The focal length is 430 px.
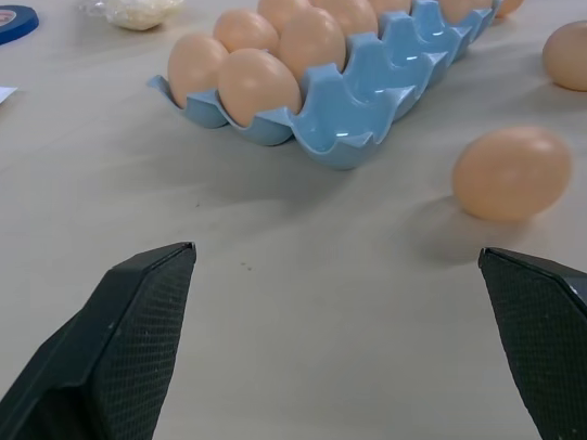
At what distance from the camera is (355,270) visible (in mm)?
163

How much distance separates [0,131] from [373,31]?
0.24 m

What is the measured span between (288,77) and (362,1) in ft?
0.32

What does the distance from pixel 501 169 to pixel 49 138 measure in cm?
25.1

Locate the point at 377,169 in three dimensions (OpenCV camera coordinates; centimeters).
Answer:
(4.1, -2.5, 21.2)

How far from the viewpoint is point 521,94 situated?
0.26m

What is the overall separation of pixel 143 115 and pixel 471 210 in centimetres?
20.5

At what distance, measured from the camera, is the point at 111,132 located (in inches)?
10.29

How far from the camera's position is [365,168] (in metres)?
0.21

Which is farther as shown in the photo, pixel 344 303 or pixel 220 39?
pixel 220 39

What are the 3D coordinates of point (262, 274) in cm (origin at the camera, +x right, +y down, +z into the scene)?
(-1.2, 2.1, 16.5)

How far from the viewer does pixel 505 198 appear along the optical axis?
0.17m

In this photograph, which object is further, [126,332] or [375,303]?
[375,303]

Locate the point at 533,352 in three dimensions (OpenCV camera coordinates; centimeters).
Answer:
(4.5, 2.5, 7.7)

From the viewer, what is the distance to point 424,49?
0.894ft

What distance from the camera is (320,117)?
0.699 ft

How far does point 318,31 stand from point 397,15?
70 millimetres

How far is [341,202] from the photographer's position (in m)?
0.20

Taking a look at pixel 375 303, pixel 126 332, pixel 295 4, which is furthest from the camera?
pixel 295 4

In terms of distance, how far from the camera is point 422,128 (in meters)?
0.24

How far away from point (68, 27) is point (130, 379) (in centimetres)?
46.8

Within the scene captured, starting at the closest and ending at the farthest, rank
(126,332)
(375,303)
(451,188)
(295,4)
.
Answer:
(126,332), (375,303), (451,188), (295,4)
